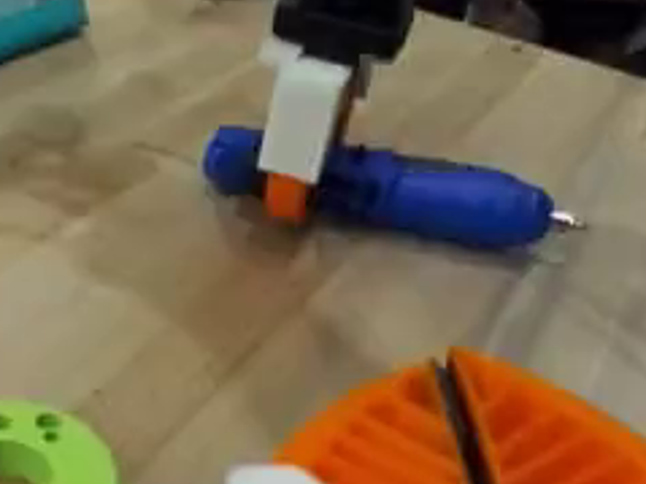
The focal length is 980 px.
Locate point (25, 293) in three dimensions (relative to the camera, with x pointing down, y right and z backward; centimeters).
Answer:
(2.5, -14.9, -47.9)

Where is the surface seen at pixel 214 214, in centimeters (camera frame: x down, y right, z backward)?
(-1.6, -6.5, -58.3)

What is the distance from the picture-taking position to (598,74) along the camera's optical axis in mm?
947

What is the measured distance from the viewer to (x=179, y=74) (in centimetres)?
75.4

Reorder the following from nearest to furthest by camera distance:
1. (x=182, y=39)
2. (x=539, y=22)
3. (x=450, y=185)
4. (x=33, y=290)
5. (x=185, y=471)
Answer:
(x=185, y=471), (x=33, y=290), (x=450, y=185), (x=182, y=39), (x=539, y=22)

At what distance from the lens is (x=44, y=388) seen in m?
0.423

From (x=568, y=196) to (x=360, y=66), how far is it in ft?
0.736

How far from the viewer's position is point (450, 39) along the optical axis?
3.136 ft

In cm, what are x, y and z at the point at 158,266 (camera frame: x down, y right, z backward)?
(1.3, -8.9, -52.5)

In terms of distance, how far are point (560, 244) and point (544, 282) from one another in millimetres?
54

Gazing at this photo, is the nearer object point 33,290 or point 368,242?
point 33,290

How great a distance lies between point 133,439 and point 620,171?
0.484 m

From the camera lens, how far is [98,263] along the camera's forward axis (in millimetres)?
516

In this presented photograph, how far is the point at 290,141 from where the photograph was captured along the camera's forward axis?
540 mm

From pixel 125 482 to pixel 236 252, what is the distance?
0.633 feet

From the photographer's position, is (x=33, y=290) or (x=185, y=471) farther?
(x=33, y=290)

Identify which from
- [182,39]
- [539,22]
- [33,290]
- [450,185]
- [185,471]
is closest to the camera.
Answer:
[185,471]

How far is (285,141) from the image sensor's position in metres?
0.541

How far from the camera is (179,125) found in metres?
0.677

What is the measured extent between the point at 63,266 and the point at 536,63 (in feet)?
1.879

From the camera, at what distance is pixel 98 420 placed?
0.413 metres

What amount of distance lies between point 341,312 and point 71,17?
0.380 meters
